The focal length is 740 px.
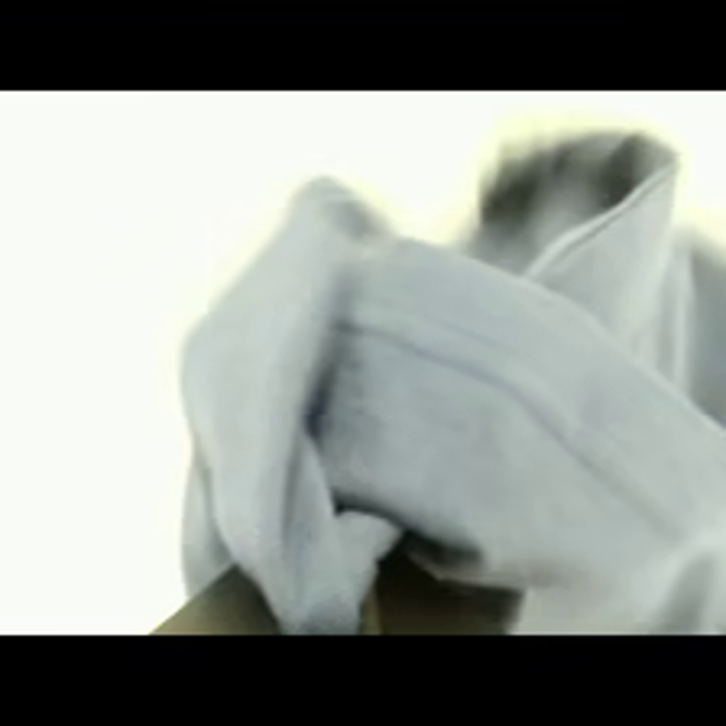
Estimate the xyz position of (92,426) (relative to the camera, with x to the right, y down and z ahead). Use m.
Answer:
(-0.107, 0.011, 0.356)

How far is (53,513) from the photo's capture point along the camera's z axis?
1.204 feet

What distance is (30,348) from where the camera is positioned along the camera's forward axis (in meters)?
0.352

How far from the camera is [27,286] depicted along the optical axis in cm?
34.6

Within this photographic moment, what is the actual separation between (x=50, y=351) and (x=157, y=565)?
116 millimetres

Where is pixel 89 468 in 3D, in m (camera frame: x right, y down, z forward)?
(-0.110, 0.032, 0.362)

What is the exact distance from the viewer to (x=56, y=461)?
36.2 centimetres

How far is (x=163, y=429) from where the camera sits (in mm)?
348

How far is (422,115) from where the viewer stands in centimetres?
29.5

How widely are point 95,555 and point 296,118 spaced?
0.229 meters

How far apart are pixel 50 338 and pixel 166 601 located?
5.49 inches

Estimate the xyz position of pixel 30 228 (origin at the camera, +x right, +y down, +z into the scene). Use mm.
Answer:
(-130, -80, 339)

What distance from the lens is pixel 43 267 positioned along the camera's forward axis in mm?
342

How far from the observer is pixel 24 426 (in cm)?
35.9

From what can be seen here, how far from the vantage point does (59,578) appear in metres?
0.373
